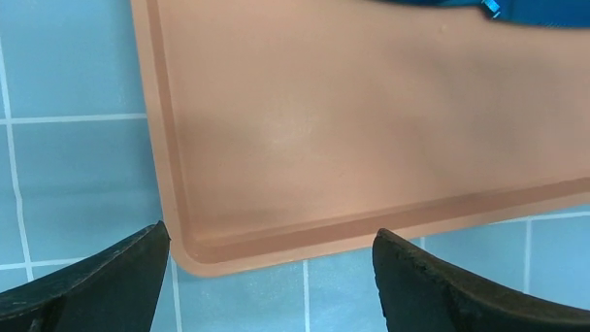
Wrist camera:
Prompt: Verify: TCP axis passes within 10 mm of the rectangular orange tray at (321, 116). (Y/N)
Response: N

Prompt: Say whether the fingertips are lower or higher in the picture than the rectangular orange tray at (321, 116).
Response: lower

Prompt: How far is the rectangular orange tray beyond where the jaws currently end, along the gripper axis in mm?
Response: 90 mm

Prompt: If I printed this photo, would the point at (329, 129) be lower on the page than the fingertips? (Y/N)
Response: N

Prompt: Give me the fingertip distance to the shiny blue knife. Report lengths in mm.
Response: 201 mm

